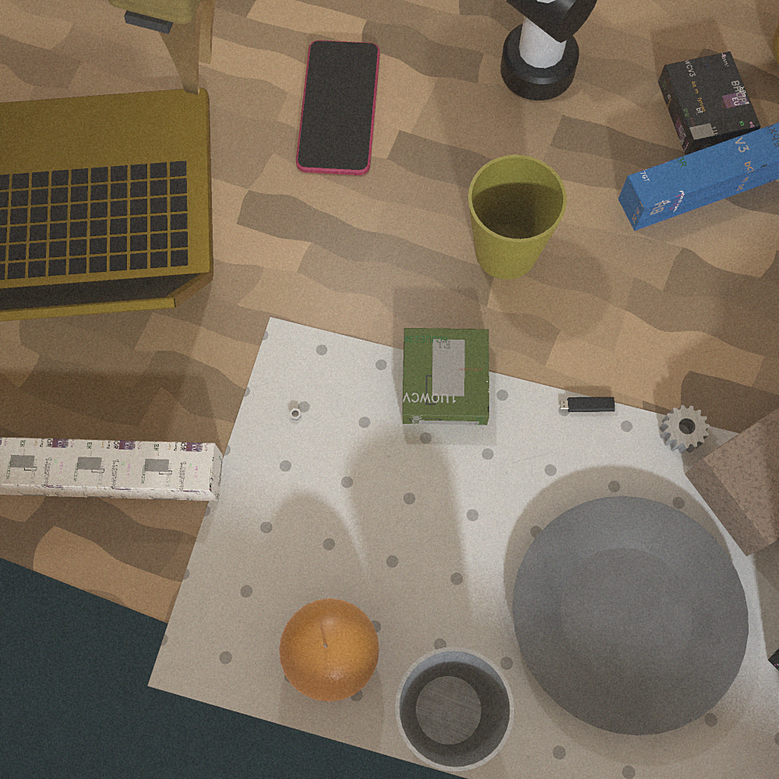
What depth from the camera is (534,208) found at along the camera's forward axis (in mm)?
915

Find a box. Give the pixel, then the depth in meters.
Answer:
(445, 376), 0.881 meters

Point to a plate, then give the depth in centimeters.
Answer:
(630, 615), 83.7 centimeters

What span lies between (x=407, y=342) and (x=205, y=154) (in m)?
0.28

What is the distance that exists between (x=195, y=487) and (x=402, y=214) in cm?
32.9

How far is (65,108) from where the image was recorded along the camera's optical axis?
993mm

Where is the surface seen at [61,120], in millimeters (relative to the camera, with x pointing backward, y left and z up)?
(-989, 322, 265)

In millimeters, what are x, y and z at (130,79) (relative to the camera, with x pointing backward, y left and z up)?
(-1017, 262, 314)

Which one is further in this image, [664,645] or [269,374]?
[269,374]

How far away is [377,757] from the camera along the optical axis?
4.524 feet

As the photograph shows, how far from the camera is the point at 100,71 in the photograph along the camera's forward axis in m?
1.02

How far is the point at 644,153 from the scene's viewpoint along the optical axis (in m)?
0.98

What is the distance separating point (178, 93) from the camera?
99.6 centimetres

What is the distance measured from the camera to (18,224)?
954mm

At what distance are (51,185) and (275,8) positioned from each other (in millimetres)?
296

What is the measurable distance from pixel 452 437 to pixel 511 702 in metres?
0.26

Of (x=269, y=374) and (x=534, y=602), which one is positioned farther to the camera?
(x=269, y=374)

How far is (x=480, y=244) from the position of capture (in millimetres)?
890

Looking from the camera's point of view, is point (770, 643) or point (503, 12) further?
point (503, 12)
